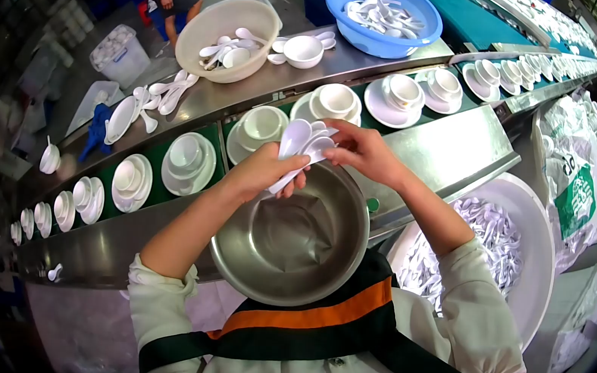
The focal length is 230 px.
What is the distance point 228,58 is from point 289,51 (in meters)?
0.16

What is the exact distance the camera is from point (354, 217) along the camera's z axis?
36.5 cm

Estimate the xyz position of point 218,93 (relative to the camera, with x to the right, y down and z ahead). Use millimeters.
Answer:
(-211, -237, 548)

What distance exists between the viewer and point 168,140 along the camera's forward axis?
1.826ft

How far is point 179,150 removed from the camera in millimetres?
493

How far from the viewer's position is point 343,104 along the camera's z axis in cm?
52.4

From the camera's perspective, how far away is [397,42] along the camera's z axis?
48.4 cm

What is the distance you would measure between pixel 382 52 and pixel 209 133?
0.51 metres

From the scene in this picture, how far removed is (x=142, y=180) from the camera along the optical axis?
1.611ft

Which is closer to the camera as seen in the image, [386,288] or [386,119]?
[386,288]

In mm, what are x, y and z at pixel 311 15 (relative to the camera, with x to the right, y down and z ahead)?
(111, -1501, 1650)

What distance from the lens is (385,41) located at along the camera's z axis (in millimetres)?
479

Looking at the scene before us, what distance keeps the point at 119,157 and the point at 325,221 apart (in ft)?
2.03

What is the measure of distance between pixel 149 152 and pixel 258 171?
469mm

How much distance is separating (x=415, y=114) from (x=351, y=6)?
1.255ft

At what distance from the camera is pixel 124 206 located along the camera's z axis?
0.50m

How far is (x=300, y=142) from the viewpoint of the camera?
324 mm

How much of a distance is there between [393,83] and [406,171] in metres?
0.29

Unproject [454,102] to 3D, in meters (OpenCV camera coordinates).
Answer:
(0.436, -0.220, 0.509)
